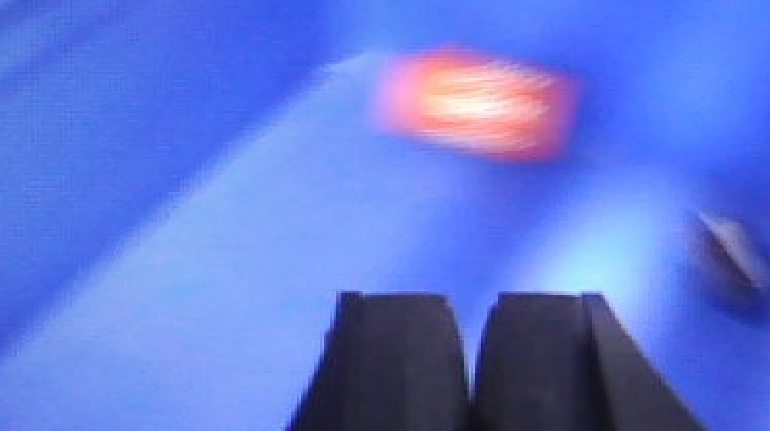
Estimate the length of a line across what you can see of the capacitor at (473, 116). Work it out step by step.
True size ≈ 5.3 cm
Edges: (465, 151), (488, 57)
Size in pixels = √((488 − 465)² + (151 − 57)²) = 97 px
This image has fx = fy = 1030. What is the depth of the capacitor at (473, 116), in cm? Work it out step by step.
Depth = focal length × true size ÷ size in pixels = 1030 × 5.3 ÷ 97 = 56.3 cm
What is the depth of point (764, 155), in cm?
51.6
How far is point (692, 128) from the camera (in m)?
0.529
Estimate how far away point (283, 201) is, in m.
0.525
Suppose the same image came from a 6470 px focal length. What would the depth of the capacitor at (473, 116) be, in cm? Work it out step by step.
Depth = focal length × true size ÷ size in pixels = 6470 × 5.3 ÷ 97 = 353.5 cm
